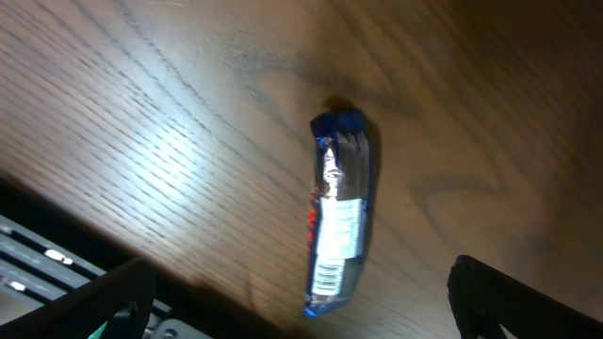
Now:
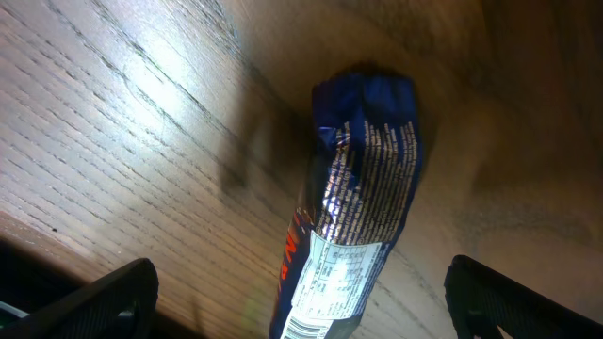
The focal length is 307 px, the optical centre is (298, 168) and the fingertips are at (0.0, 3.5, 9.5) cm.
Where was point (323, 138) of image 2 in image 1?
[319, 144]
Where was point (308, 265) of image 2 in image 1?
[322, 221]
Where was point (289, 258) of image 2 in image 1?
[312, 225]
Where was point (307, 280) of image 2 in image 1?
[323, 232]
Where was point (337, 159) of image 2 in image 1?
[327, 152]
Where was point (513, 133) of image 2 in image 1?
[422, 131]
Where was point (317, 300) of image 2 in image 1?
[331, 245]
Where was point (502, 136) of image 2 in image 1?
[417, 133]
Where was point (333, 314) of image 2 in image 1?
[343, 254]
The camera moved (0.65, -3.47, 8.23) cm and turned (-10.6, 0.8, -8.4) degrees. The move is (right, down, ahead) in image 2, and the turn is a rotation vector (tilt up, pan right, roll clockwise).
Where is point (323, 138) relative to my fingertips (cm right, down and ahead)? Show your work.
In image 1: (319, 144)
Lens distortion: small
Without the rotation = (319, 144) rotated by (10.6, -0.8, 8.4) degrees = (323, 89)
Disparity in y = 89 − 138 = -49 px
Pixels from centre = 89 − 168 = -79 px
Depth = (focal length × move down − pixels from centre × move ahead) ÷ disparity = (307 × (-3.47) − (-79) × 8.23) ÷ (-49) = (-1065.29 − (-650.17)) ÷ (-49) = -415.12 ÷ (-49) = 8.5 cm
Right of the camera = (x − centre x) × depth ÷ focal length = (323 − 298) × 8.5 ÷ 307 = 0.7 cm
Down from the camera = (y − centre y) × depth ÷ focal length = (138 − 168) × 8.5 ÷ 307 = -0.8 cm
Offset = (right, down, depth) − fingertips = (0.7, -0.8, 8.5) − (0.0, 3.5, 9.5) = (0.7, -4.3, -1.0) cm
Would closing now pinch that exact spot? no
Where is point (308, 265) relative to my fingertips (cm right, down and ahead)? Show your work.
In image 1: (322, 221)
Lens distortion: small
Without the rotation = (322, 221) rotated by (10.6, -0.8, 8.4) degrees = (314, 166)
Disparity in y = 166 − 265 = -99 px
Pixels from centre = 166 − 168 = -2 px
Depth = (focal length × move down − pixels from centre × move ahead) ÷ disparity = (307 × (-3.47) − (-2) × 8.23) ÷ (-99) = (-1065.29 − (-16.46)) ÷ (-99) = -1048.83 ÷ (-99) = 10.6 cm
Right of the camera = (x − centre x) × depth ÷ focal length = (308 − 298) × 10.6 ÷ 307 = 0.3 cm
Down from the camera = (y − centre y) × depth ÷ focal length = (265 − 168) × 10.6 ÷ 307 = 3.3 cm
Offset = (right, down, depth) − fingertips = (0.3, 3.3, 10.6) − (0.0, 3.5, 9.5) = (0.3, -0.2, 1.1) cm
Would closing now pinch that exact spot? maybe
